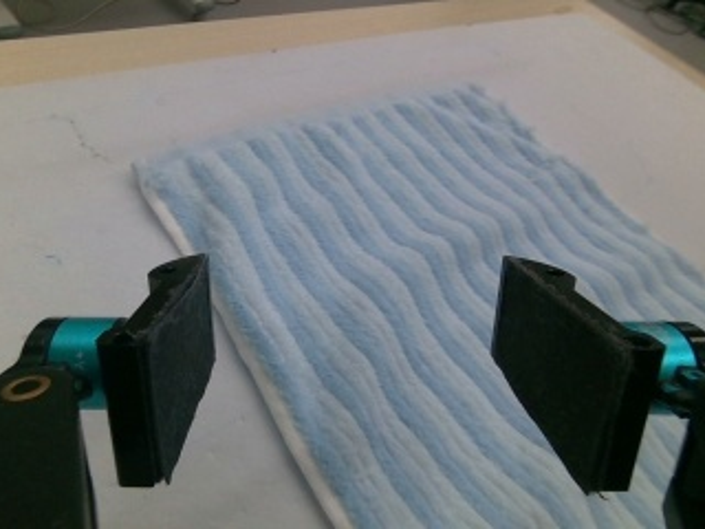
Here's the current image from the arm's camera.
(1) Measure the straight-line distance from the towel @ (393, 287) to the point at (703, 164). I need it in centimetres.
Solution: 31 cm.
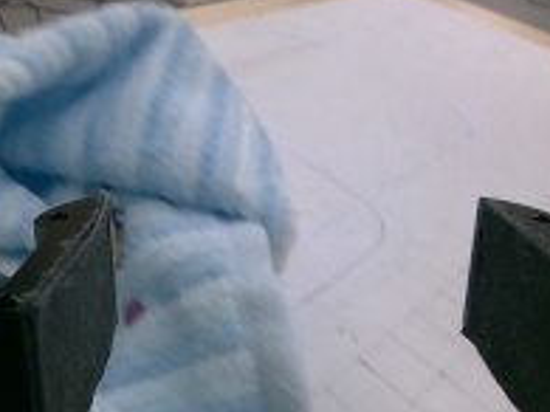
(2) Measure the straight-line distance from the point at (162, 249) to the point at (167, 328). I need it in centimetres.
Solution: 2 cm.
